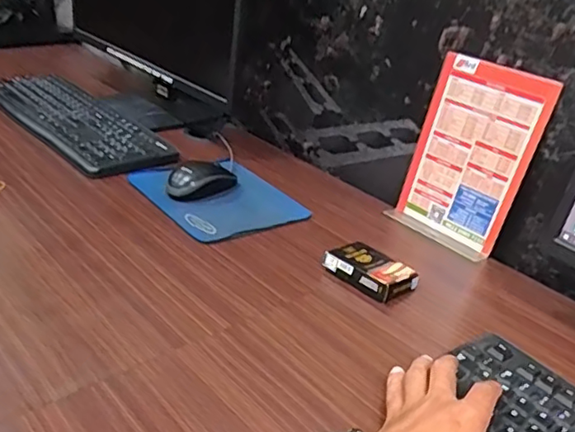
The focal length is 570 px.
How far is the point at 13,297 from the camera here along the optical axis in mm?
547

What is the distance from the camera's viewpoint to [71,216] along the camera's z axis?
0.704 metres

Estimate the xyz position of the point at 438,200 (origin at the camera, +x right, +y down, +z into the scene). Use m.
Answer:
(0.200, -0.016, 0.786)

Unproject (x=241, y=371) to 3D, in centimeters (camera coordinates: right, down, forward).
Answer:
(-4.2, 14.0, 49.3)

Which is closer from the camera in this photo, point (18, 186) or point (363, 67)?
point (18, 186)

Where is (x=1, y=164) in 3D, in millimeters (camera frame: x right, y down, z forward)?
(-414, -70, 827)

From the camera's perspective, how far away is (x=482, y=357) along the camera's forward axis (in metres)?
0.518

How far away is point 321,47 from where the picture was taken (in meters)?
0.926

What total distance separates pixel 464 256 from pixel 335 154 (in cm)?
29.4

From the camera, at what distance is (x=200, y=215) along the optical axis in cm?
73.8

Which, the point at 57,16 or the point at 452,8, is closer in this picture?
the point at 452,8

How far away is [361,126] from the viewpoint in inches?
34.99

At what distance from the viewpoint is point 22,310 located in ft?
1.752

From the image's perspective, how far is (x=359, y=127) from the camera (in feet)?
2.929

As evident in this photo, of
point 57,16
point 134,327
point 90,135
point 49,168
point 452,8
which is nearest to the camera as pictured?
point 134,327

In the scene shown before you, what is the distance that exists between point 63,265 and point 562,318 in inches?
21.74

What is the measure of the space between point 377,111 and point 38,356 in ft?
1.924

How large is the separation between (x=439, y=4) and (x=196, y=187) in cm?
37.9

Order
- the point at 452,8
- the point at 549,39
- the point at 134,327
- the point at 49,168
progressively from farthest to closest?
the point at 49,168 → the point at 452,8 → the point at 549,39 → the point at 134,327

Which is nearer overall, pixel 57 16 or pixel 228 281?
pixel 228 281

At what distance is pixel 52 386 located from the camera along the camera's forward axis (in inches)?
17.55

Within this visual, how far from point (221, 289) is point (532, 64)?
43.3 centimetres

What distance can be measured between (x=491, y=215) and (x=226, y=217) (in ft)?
1.093
